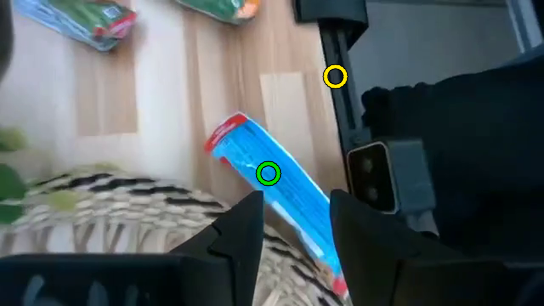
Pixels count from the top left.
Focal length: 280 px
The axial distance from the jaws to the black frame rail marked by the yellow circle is 14 centimeters.
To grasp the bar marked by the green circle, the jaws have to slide left.
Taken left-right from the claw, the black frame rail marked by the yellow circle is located 4 centimeters right.
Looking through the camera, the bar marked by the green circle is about 17 centimeters away.
